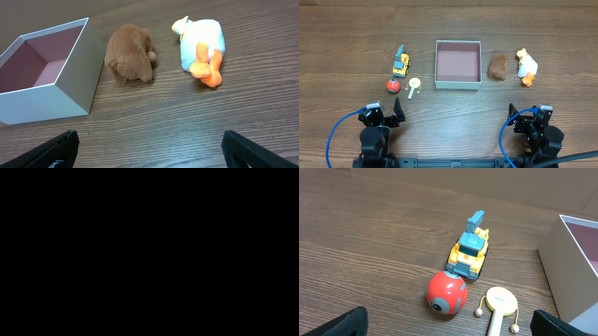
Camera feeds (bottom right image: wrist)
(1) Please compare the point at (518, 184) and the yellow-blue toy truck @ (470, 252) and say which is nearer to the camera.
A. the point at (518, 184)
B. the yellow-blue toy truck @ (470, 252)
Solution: B.
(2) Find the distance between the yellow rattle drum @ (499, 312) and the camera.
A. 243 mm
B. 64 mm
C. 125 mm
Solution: A.
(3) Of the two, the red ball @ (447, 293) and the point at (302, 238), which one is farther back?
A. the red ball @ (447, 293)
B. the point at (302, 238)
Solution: B.
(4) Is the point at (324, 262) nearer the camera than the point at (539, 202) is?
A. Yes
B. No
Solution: A.
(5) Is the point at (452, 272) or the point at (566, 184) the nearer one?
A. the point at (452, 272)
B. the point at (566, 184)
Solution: A.
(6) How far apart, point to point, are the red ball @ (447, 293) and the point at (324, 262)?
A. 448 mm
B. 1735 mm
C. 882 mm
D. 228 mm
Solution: D.
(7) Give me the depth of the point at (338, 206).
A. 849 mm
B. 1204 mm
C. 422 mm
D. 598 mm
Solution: C.
